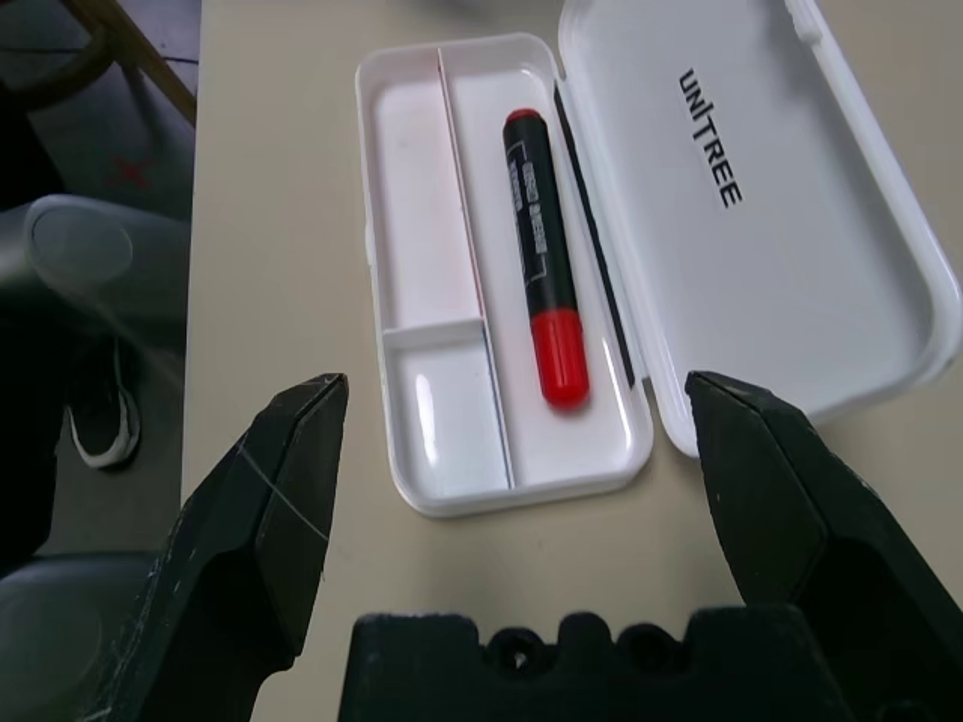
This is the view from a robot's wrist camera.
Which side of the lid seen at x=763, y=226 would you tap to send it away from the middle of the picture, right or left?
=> Left.
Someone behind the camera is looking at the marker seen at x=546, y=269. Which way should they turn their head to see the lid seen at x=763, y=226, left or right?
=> Right.
